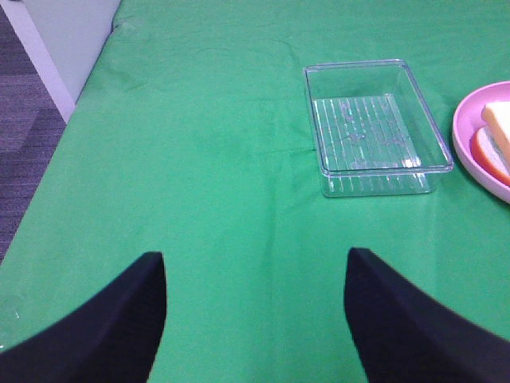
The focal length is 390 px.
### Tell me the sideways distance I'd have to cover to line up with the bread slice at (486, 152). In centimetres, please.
Maybe 26.6 cm to the right.

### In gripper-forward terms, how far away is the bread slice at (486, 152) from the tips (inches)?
12.6 in more.

